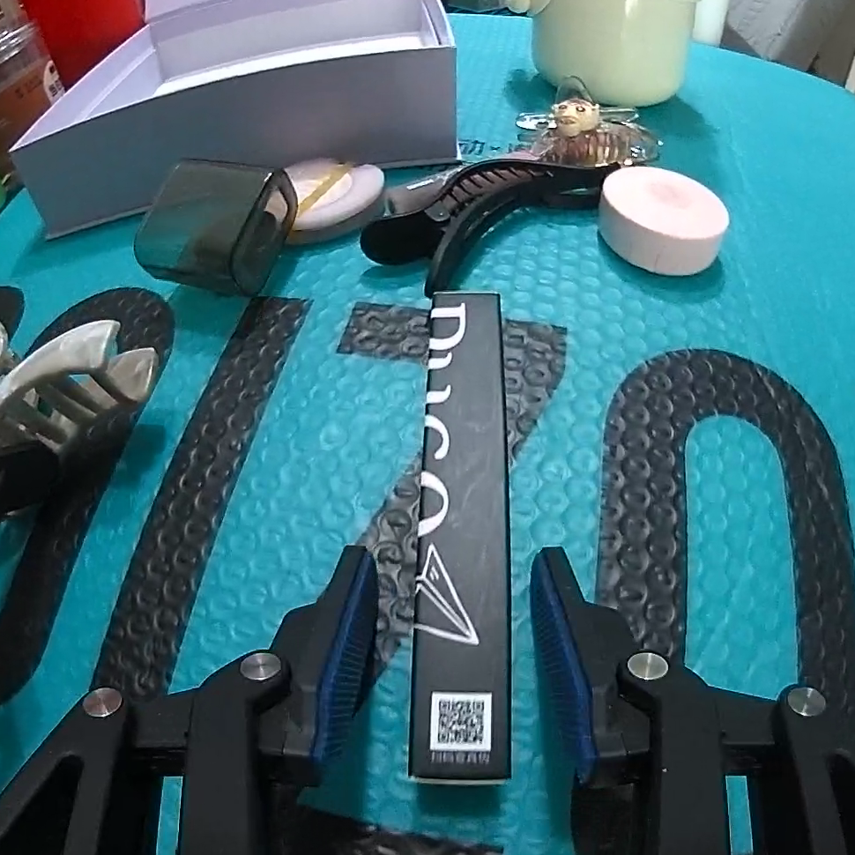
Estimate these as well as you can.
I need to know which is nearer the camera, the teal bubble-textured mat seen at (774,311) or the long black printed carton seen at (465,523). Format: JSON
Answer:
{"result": "long black printed carton"}
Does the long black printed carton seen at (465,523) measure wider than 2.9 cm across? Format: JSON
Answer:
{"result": false}
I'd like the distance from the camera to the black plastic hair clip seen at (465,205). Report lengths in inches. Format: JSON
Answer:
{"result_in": 7.0}
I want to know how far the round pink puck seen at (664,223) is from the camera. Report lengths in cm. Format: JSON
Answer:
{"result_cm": 17.0}
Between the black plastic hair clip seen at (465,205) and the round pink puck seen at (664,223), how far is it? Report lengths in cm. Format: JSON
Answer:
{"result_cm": 7.0}
